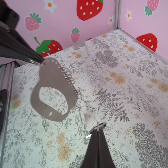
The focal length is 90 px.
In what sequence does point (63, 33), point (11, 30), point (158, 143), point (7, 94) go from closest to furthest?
point (11, 30) < point (158, 143) < point (7, 94) < point (63, 33)

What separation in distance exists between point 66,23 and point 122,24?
0.385m

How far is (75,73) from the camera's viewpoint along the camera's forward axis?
0.480 metres

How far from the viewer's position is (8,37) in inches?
5.12

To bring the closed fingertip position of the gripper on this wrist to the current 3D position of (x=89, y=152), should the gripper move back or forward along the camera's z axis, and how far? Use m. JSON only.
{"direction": "back", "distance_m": 0.027}

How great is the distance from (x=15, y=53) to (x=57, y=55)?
1.595ft

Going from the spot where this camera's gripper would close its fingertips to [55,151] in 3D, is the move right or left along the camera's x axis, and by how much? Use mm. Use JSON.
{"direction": "left", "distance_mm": 95}

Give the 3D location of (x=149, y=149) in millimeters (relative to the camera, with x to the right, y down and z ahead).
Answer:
(184, 174, 244)

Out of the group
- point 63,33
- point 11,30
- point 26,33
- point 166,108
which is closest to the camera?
point 11,30

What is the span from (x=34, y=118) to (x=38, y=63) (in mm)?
309

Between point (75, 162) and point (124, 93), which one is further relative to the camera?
point (124, 93)

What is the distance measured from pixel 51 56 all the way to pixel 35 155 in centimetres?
47.0

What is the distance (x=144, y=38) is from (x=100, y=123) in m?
0.511

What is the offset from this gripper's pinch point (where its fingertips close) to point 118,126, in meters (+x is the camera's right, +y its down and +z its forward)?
(0.100, 0.083, 0.204)

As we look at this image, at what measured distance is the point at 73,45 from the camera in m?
0.693

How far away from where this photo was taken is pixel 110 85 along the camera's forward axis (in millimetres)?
391

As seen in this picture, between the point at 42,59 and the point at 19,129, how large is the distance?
0.340 metres

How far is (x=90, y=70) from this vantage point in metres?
0.467

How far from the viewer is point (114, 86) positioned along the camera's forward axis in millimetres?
385

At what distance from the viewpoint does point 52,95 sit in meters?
0.435

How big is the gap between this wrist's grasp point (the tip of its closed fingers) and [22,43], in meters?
0.169

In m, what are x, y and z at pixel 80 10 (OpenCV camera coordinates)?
(-0.019, -0.412, 0.560)

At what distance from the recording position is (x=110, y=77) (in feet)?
1.368

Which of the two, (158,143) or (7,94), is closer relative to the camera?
(158,143)

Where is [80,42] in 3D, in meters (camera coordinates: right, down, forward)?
(-0.020, -0.285, 0.692)

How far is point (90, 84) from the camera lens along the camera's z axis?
0.420 meters
